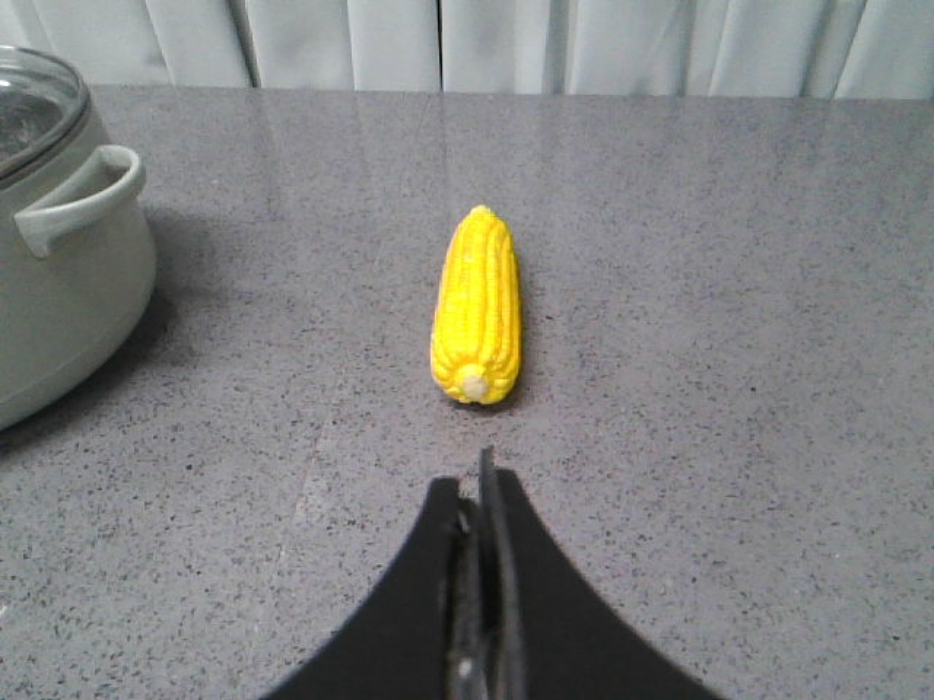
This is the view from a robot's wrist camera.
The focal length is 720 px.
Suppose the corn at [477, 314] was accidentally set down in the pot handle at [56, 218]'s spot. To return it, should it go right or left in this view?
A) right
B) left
A)
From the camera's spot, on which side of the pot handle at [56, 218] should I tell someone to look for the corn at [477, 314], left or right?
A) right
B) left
A)
